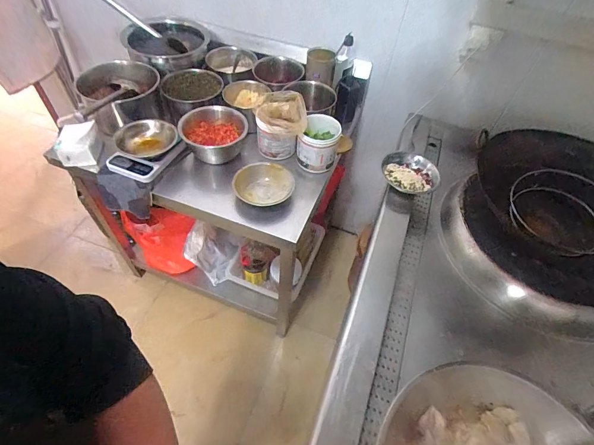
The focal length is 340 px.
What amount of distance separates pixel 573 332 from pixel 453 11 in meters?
0.947

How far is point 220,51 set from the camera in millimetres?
1202

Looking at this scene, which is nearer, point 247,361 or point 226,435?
point 226,435

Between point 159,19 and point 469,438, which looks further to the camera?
point 159,19

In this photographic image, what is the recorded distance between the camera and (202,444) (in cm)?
121.6

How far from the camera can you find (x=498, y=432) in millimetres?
610

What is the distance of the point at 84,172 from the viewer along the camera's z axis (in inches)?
38.88

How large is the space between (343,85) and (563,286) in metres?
0.814

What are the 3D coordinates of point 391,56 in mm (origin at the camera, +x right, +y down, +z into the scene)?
(323, -568, 1163)

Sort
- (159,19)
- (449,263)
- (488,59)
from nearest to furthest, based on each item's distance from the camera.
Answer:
(449,263) < (488,59) < (159,19)

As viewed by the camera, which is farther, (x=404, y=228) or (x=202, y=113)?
(x=202, y=113)

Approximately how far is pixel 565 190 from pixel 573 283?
0.951ft

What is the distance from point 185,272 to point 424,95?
1.183 m

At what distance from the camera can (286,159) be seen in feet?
3.453

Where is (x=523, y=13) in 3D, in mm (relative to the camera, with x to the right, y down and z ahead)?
(631, -583, 951)

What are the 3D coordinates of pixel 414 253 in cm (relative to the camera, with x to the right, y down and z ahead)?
(30.6, 8.0, 89.0)

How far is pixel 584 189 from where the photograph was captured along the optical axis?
0.929m

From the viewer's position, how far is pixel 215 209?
928mm

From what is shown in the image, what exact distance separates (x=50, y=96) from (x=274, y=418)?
71.03 inches

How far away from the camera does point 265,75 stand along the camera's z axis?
4.065 feet

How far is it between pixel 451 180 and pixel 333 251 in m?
0.779

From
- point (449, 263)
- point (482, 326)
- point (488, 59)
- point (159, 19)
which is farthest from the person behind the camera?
point (159, 19)

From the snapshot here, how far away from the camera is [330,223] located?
1.745 m
